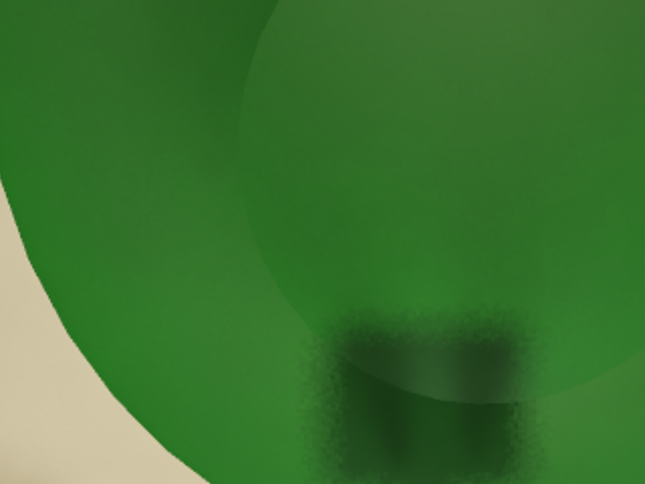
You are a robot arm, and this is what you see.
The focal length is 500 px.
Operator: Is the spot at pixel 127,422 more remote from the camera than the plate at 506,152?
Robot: yes
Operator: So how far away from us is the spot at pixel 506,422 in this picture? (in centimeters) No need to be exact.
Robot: Looks like 11 cm.
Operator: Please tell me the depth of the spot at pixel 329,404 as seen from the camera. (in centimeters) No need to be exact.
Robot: Estimated at 11 cm.
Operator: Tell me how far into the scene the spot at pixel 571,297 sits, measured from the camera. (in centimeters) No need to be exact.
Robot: It's about 10 cm away.
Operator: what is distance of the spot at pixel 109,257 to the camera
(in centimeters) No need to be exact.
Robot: Roughly 11 cm from the viewpoint.
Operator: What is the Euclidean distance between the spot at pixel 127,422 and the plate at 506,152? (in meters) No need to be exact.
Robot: That's roughly 0.11 m.
